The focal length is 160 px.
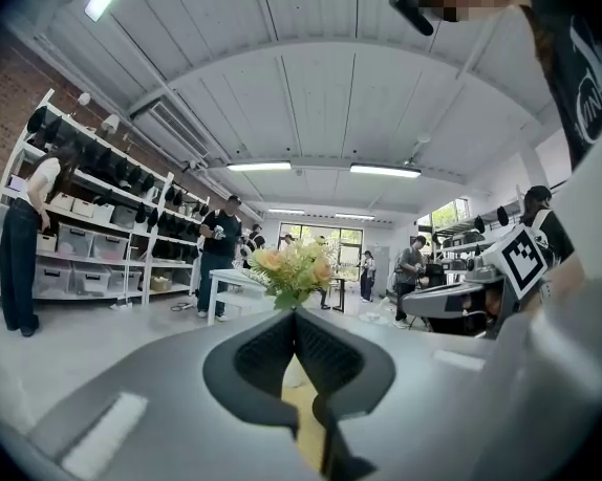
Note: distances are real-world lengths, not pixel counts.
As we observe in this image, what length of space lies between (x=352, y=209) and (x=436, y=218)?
372.2 centimetres

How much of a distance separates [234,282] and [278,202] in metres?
3.85

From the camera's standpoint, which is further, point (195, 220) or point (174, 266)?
point (195, 220)

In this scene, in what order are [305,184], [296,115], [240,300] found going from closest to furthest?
[240,300] < [296,115] < [305,184]

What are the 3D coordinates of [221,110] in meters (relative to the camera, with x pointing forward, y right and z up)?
(1.738, -1.151, 1.909)

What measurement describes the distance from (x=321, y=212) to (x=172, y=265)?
172.78 inches

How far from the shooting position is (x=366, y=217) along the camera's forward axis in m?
5.01

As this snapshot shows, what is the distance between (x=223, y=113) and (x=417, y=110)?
107.03 inches

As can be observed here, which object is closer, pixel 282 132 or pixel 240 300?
pixel 240 300

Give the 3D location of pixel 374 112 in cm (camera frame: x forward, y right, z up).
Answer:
(162.5, 100.0, 167.6)

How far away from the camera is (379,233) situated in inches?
213.80

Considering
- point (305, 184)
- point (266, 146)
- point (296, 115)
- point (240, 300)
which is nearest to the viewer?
point (240, 300)

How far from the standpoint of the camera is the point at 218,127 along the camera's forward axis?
6.803ft

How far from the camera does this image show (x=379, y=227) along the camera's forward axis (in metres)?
5.46

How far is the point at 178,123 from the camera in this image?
5.348 ft

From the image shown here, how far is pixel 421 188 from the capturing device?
126.19 inches

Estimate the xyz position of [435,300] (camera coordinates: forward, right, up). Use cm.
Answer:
(14.5, 15.3, -6.9)

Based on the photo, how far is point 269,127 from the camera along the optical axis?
6.909ft

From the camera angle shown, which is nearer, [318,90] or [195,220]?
[318,90]

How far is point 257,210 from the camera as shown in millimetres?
5437

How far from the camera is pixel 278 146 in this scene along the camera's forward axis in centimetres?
255.5

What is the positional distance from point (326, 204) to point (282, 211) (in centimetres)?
147.0

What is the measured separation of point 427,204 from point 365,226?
7.088ft
